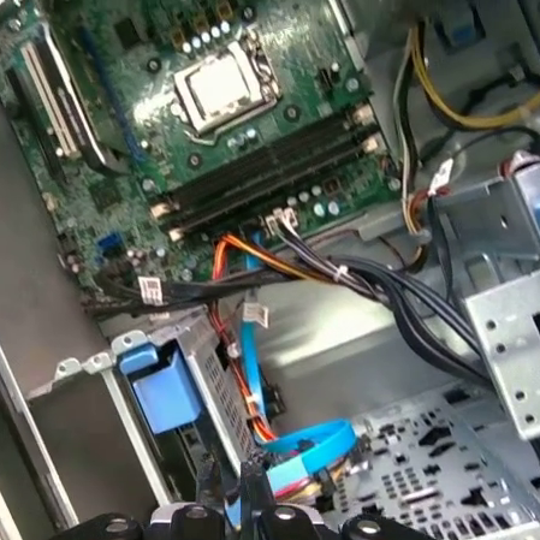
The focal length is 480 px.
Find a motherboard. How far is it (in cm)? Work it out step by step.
Location: (177, 123)
Opposite edges: (33, 172), (346, 48)
Size in pixels = √((346 − 33)² + (172 − 48)²) = 337 px
Physical size ≈ 24.3 cm
Depth = focal length × physical size ÷ size in pixels = 480 × 24.3 ÷ 337 = 34.6 cm
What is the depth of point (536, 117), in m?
0.307
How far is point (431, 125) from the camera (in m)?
0.317
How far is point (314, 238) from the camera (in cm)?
33.3
